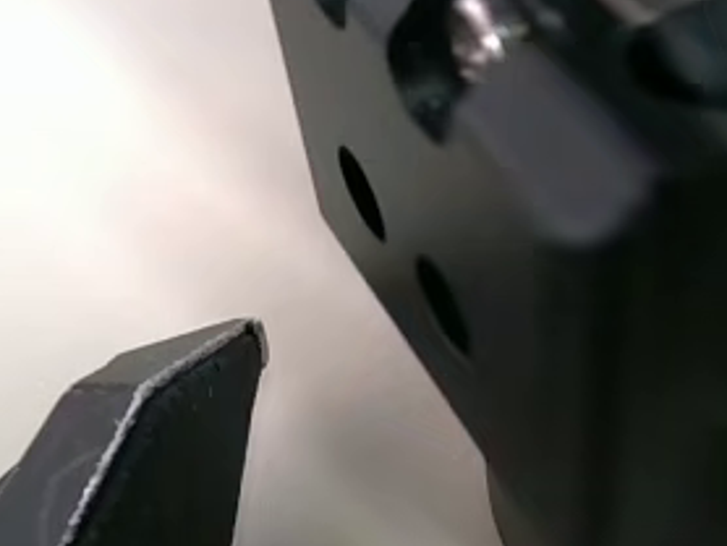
| estimated depth of point x=260, y=432 | 109 mm |
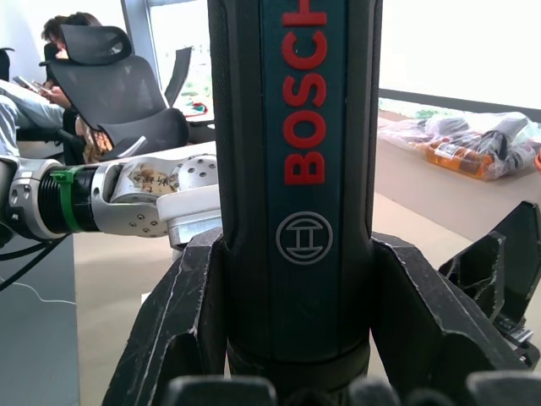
| estimated depth of point x=332, y=237 | 67 mm |
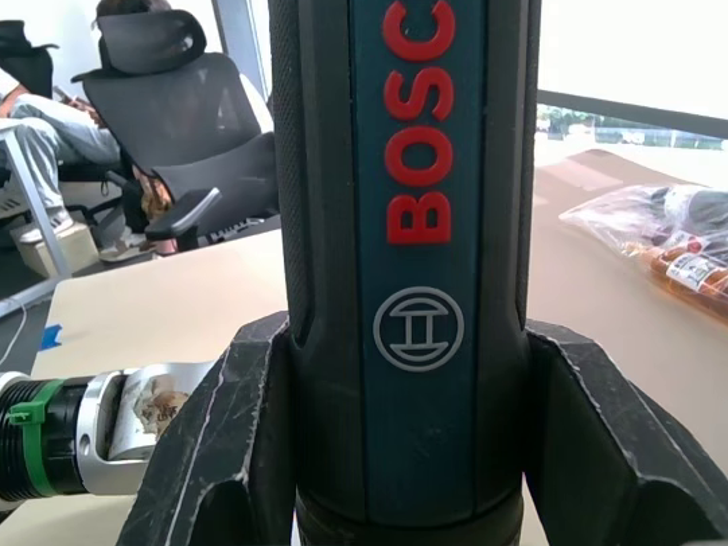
| estimated depth of point x=144, y=409 | 253 mm |
